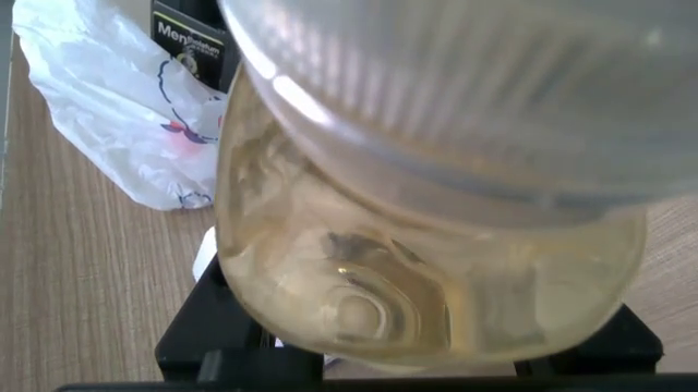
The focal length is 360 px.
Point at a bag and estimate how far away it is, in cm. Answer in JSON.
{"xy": [109, 98], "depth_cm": 22.2}
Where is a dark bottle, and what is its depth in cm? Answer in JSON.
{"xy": [192, 44], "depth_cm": 24.3}
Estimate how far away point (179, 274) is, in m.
0.23
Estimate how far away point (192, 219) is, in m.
0.25
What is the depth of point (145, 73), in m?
0.22
